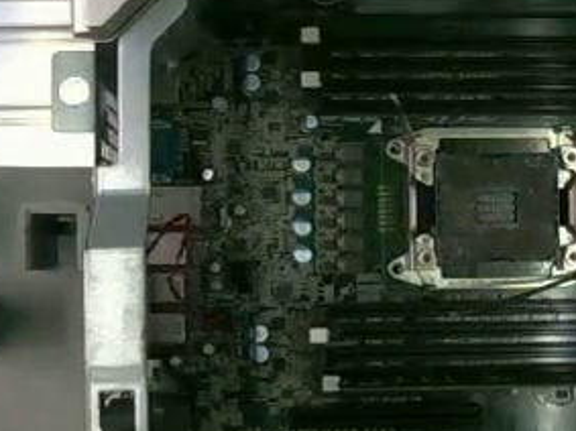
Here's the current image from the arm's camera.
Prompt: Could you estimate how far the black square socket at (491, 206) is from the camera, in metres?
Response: 0.382 metres.

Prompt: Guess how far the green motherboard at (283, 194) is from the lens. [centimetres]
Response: 37.7 centimetres.

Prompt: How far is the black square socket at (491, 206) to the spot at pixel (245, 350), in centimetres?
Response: 13.4 centimetres.

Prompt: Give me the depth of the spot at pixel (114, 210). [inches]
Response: 9.1 inches.

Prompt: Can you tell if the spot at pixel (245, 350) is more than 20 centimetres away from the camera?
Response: Yes.

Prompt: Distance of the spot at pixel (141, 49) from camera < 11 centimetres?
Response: No.

